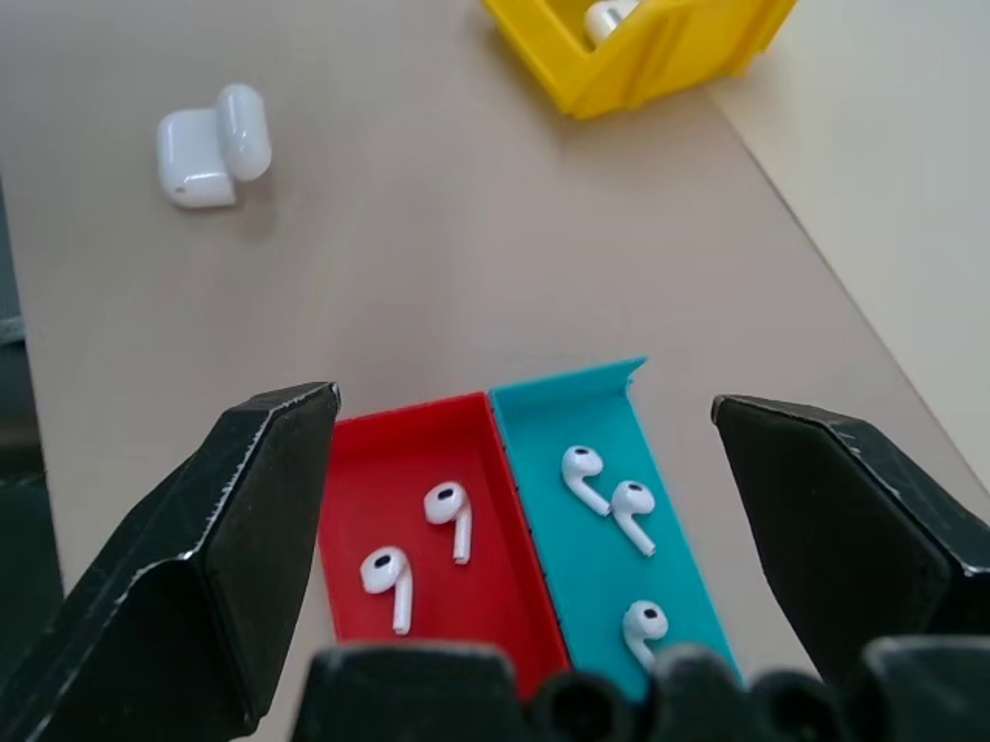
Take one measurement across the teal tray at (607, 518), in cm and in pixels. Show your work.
True size ≈ 11.0 cm
Edges: (564, 375), (648, 650)
Size in pixels = sqrt((648 - 564)^2 + (650 - 375)^2) = 288 px
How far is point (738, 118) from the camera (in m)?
0.372
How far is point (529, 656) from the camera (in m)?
0.220
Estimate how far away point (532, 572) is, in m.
0.213
